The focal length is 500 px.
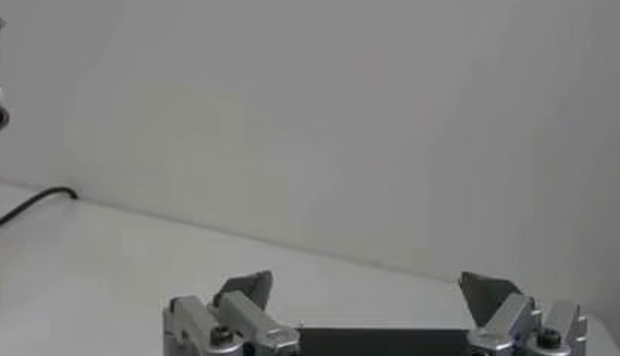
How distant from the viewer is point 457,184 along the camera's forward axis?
53.2cm

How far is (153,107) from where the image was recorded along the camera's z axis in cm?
58.6

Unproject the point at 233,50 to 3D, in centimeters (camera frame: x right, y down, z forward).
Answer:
(-8.4, -14.0, 54.7)

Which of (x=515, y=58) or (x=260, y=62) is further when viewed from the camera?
(x=260, y=62)

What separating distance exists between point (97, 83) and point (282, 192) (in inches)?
9.98

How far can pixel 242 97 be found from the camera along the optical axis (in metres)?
0.558

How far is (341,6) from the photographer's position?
19.96 inches

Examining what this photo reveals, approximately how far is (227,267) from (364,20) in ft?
0.966

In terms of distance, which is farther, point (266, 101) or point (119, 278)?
point (266, 101)

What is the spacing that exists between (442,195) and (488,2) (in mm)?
206

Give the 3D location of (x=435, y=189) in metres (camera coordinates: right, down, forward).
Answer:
(0.139, 0.012, 0.538)

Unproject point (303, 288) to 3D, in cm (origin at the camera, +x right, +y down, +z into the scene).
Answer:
(-0.5, 11.2, 50.5)

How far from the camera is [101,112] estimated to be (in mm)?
603

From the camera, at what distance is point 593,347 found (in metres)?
0.477

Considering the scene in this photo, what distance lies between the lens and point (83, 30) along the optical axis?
584mm

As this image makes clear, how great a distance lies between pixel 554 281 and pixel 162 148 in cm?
47.7

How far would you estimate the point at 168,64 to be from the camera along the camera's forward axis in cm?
56.9

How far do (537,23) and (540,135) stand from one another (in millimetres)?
113

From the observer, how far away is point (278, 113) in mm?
554

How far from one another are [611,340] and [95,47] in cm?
65.2
